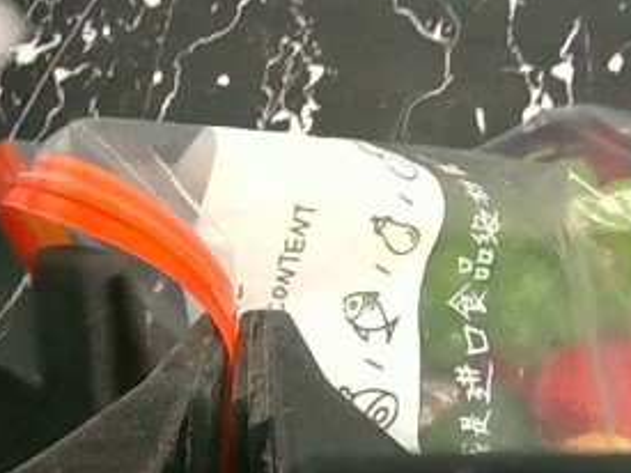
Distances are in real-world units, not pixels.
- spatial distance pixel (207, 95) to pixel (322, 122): 4.7 centimetres.
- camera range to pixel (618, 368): 34.3 centimetres.
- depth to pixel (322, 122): 35.3 centimetres.
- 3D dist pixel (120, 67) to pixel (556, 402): 21.4 centimetres.
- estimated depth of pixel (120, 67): 36.2 centimetres.
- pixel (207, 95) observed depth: 35.8 centimetres.
